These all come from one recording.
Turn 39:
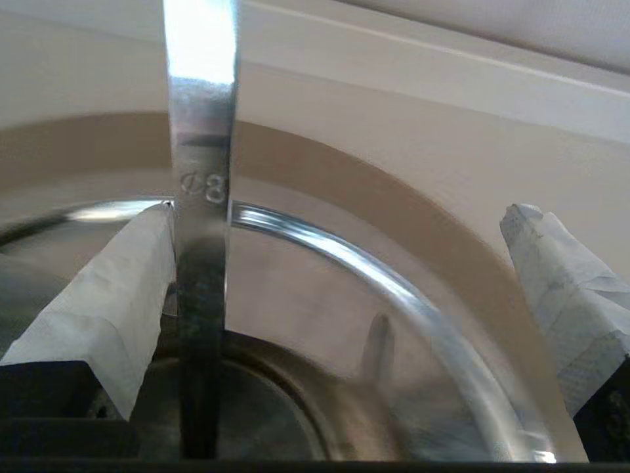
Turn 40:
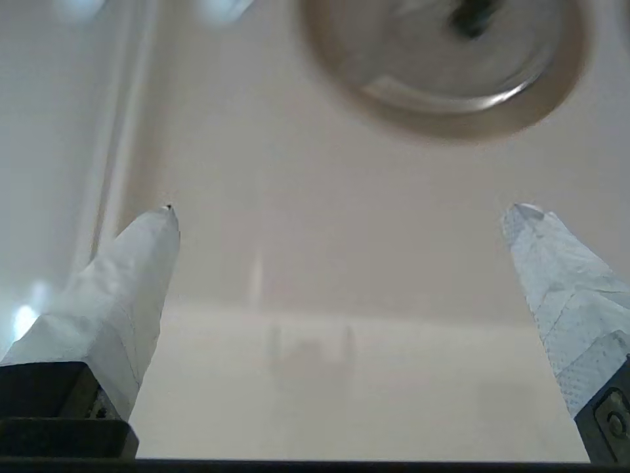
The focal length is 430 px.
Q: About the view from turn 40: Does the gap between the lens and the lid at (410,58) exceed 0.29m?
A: Yes
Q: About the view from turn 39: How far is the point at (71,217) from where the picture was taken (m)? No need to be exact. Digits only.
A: 0.14
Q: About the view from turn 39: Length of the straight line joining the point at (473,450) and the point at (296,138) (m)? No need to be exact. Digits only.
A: 0.14
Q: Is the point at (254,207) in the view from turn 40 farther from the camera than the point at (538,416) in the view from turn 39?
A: Yes
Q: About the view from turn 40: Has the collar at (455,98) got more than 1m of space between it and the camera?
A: No
